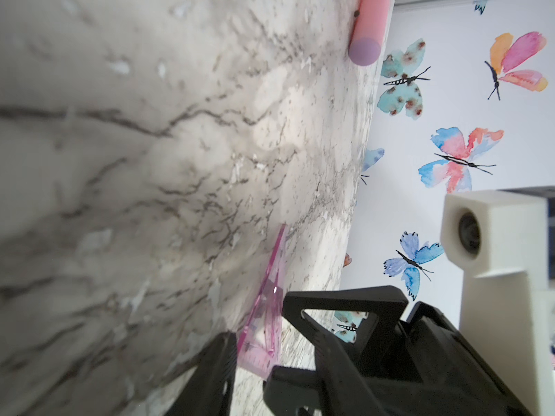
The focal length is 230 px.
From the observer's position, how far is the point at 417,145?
53.4 centimetres

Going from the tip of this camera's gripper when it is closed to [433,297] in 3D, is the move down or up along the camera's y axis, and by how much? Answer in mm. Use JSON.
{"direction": "down", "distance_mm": 133}

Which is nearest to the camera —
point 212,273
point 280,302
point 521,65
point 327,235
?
point 212,273

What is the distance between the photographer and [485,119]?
0.488 m

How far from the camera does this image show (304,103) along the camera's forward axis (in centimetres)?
13.5

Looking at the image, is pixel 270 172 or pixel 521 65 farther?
pixel 521 65

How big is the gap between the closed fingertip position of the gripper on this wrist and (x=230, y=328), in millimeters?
22

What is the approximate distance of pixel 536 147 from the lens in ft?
1.507

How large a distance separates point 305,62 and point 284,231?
0.089 m

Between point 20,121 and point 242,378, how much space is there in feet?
0.454

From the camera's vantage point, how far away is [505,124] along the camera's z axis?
475 mm

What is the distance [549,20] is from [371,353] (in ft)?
2.210

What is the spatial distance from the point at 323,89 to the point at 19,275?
0.553 feet

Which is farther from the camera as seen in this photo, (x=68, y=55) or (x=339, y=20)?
(x=339, y=20)

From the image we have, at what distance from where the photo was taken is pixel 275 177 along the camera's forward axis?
11.7 centimetres

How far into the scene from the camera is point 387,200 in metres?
0.553

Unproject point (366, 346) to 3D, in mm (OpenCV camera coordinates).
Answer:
(53, 78, 139)

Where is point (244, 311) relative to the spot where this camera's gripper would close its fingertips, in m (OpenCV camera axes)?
(-0.015, -0.004, 0.020)

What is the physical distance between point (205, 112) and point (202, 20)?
0.066ft

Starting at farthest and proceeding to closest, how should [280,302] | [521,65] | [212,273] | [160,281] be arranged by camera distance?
[521,65] > [280,302] > [212,273] > [160,281]

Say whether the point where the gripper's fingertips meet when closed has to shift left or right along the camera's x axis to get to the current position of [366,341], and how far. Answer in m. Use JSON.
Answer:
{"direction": "right", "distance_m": 0.055}

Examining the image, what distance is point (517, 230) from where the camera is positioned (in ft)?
0.262

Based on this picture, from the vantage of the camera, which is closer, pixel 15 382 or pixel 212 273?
pixel 15 382

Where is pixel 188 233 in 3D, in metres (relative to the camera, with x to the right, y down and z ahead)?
(-0.026, 0.007, 0.068)

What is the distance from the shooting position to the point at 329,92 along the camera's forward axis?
0.173 metres

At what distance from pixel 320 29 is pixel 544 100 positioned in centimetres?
58.4

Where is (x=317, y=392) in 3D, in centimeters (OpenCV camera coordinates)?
(1.7, 7.3, 9.7)
